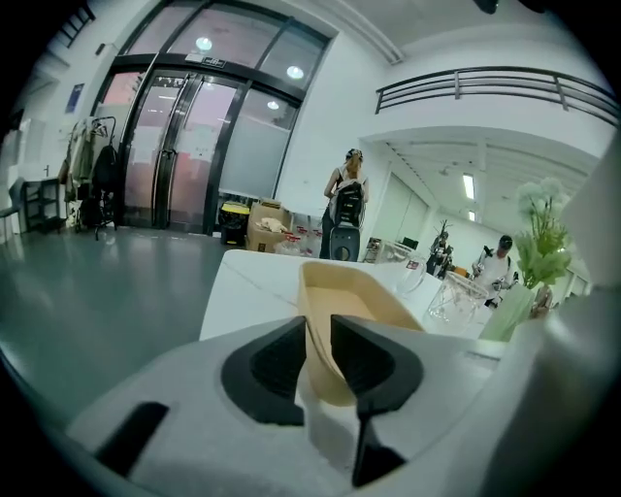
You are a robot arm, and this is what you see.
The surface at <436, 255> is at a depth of 261cm.
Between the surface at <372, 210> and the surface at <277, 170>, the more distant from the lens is the surface at <372, 210>.
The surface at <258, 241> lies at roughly 152cm from the camera.
